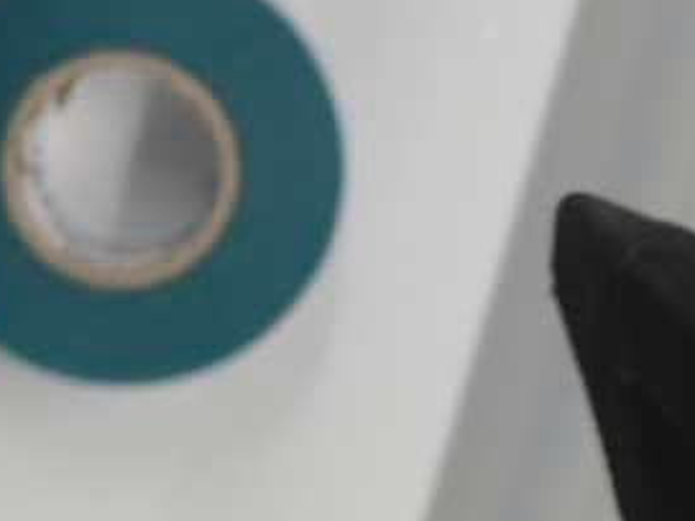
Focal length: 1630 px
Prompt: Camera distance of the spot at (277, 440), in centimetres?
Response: 27.9

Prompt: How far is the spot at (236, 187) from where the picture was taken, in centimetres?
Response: 24.2

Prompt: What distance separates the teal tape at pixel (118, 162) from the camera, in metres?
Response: 0.264

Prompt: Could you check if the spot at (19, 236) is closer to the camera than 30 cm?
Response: yes

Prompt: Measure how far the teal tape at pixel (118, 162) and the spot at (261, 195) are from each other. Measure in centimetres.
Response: 3.1

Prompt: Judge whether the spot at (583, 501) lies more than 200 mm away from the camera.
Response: yes

